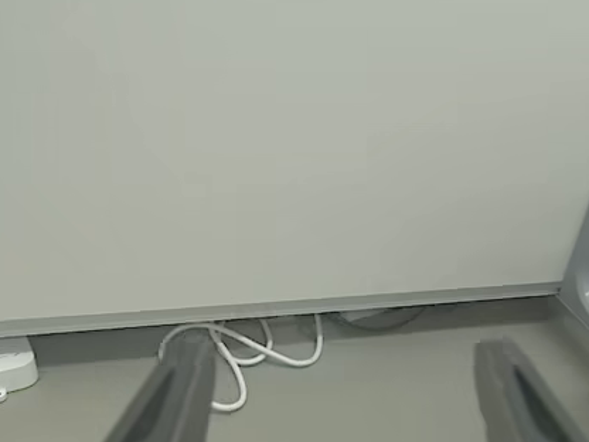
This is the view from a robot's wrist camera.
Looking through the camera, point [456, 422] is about 75.5 cm away.
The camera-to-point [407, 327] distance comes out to 90.6 cm.
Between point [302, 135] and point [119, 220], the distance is 20.1 cm.
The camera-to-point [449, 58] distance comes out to 70.3 cm.
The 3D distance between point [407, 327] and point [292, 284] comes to 19.9 cm.
